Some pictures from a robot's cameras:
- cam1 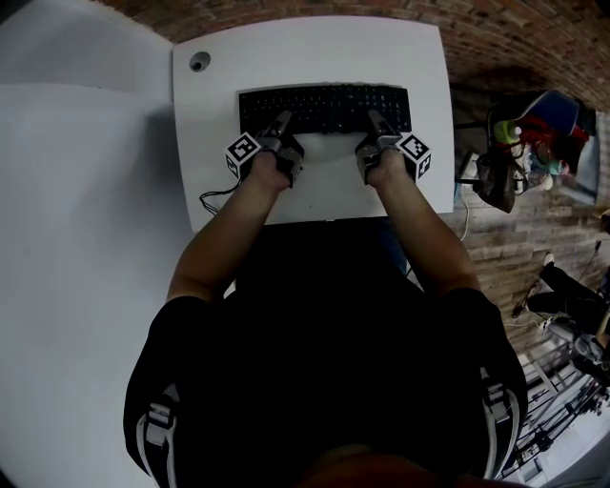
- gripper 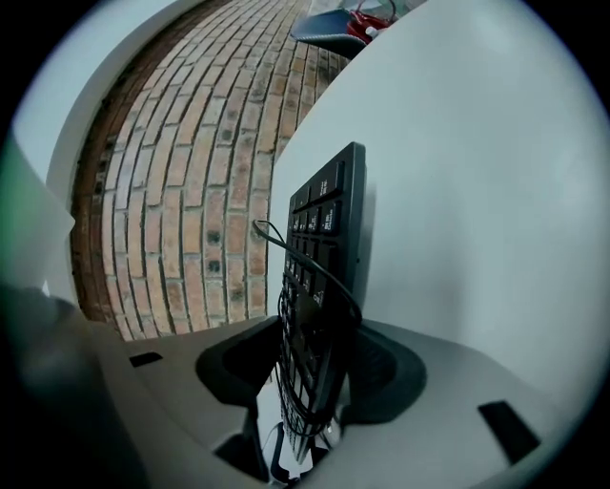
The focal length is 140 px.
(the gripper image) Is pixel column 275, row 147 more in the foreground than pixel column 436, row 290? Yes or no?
No
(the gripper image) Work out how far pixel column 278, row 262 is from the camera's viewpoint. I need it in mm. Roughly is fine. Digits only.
362
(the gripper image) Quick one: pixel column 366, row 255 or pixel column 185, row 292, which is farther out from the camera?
pixel column 185, row 292
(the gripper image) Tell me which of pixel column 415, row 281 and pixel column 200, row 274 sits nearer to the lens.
pixel column 415, row 281
